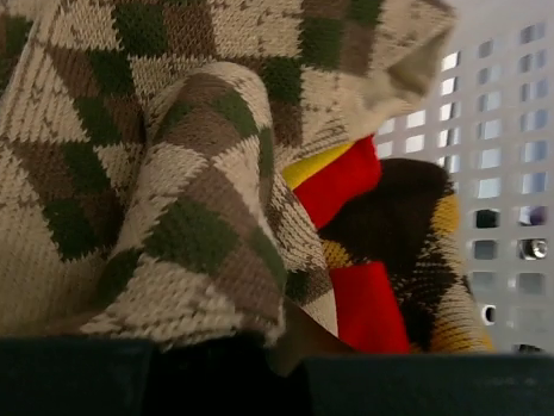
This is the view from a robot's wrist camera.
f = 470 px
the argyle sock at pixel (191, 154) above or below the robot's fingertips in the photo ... above
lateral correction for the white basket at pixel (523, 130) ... right
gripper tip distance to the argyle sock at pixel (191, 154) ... 7 centimeters
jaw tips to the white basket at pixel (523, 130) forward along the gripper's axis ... 3 centimeters
